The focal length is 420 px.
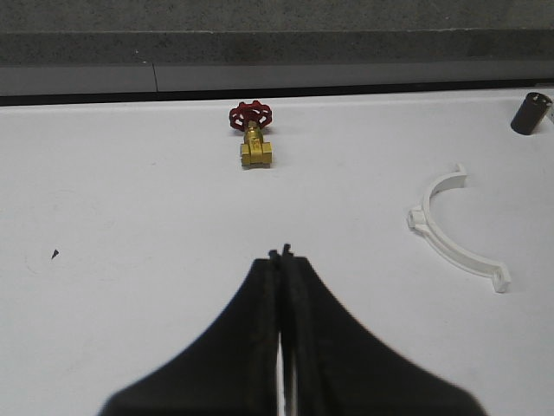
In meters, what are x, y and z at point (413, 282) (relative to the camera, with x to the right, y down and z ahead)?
(0.124, 0.086, 0.392)

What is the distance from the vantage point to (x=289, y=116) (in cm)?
55.3

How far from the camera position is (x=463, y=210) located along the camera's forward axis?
18.03 inches

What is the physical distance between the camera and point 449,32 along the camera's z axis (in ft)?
1.789

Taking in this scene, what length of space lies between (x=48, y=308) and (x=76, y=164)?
17.4 cm

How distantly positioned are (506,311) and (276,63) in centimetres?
37.6

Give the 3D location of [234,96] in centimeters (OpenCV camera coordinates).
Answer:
(-5.9, -12.5, 57.5)

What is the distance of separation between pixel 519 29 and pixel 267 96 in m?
0.342

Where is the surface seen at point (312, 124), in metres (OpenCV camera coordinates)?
(0.045, -0.083, 0.544)

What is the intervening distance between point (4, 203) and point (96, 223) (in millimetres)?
98

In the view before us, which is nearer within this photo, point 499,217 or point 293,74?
point 499,217

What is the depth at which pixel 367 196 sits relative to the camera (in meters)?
0.464

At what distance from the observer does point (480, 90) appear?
0.615m

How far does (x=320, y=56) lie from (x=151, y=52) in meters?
0.210

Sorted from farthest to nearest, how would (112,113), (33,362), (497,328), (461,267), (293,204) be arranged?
(112,113)
(293,204)
(461,267)
(497,328)
(33,362)

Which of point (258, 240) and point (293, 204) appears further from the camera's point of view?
point (293, 204)

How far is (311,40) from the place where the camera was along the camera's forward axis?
52.5 centimetres

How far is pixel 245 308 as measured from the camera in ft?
0.296

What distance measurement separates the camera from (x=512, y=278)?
0.401 m

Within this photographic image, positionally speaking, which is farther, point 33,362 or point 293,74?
point 293,74

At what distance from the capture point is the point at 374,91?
1.975 feet

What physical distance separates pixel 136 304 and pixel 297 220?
0.561 ft

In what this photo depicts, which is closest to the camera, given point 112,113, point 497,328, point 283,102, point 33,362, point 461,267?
point 33,362
